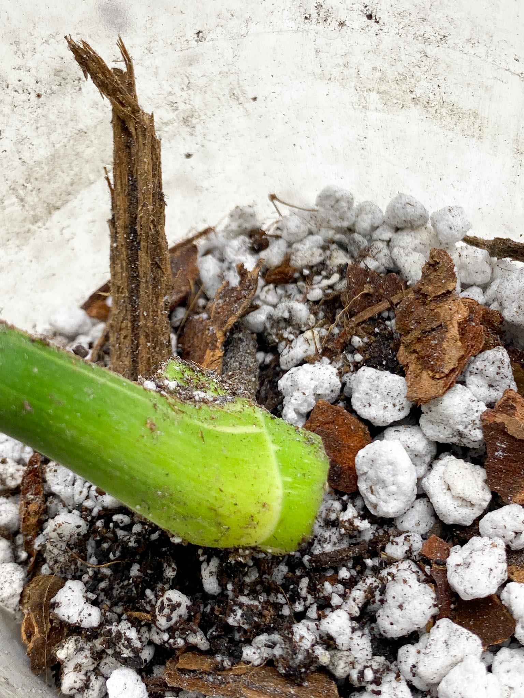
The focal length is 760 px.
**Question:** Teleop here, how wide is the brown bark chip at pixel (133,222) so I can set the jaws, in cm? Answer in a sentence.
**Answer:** The breadth of the brown bark chip at pixel (133,222) is about 0.9 centimetres.

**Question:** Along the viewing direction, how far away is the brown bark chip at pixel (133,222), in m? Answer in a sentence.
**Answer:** The estimated depth of the brown bark chip at pixel (133,222) from the camera is 0.135 metres.

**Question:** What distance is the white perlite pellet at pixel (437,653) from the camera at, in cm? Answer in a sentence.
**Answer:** The depth of the white perlite pellet at pixel (437,653) is 11.2 centimetres.

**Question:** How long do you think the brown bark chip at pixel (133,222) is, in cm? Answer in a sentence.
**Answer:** Tip to tip, the brown bark chip at pixel (133,222) measures about 6.0 centimetres.

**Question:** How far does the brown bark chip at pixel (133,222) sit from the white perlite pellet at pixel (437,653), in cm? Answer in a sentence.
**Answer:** In the real scene, the white perlite pellet at pixel (437,653) and the brown bark chip at pixel (133,222) are separated by 8.6 centimetres, point to point.

